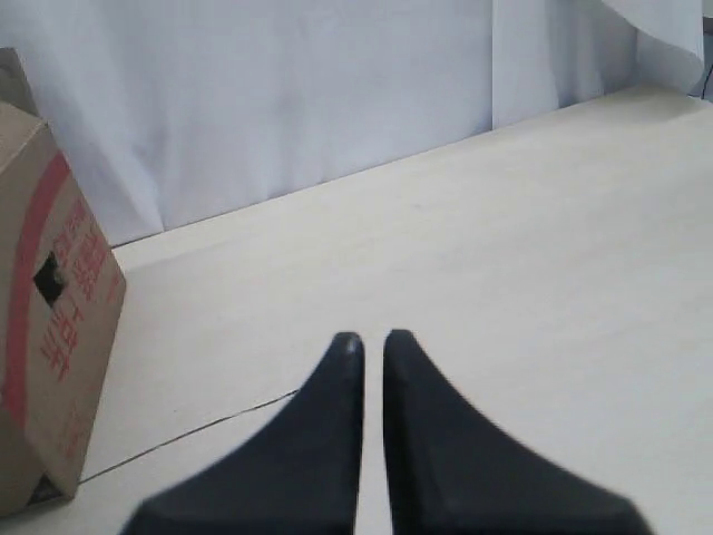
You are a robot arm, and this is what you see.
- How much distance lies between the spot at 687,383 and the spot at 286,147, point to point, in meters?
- 0.47m
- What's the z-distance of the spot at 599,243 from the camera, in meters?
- 0.48m
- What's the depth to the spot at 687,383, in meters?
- 0.34m
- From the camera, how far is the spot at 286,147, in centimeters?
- 66cm
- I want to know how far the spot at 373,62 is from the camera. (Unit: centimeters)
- 64cm
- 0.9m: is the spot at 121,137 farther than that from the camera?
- no
